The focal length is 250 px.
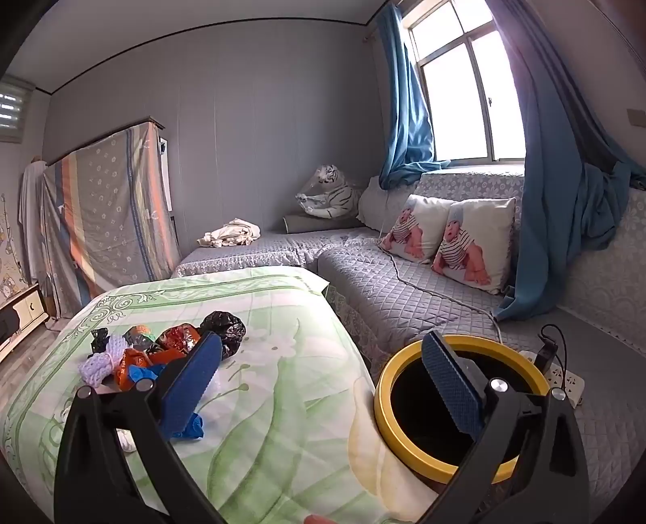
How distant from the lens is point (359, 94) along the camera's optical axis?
7.460 ft

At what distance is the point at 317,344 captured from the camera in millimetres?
379

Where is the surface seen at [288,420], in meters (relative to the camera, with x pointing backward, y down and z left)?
(-0.228, 0.173, 0.038)

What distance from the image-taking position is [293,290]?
1.931 feet

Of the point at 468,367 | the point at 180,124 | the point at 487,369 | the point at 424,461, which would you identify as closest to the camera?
the point at 468,367

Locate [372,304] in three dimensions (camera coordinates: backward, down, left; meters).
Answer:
(-0.799, 0.141, -0.163)

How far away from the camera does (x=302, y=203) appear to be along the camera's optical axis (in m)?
2.200

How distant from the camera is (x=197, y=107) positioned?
1909 mm

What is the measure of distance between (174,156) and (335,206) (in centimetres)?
170.4

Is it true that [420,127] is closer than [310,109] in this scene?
Yes

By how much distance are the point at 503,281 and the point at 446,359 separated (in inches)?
36.26

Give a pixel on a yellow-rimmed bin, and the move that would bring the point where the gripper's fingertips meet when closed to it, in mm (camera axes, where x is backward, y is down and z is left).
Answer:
(408, 456), offset (-54, 160, -85)

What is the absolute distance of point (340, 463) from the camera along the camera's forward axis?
0.175 metres

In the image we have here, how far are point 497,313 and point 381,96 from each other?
266.7 cm

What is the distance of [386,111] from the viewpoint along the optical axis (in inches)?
91.01

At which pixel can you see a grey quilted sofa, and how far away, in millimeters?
(377,296), 828 millimeters

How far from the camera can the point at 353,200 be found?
231.4cm

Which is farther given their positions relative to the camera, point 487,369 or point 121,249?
point 121,249

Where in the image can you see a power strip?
(571, 379)

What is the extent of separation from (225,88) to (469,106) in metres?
2.262
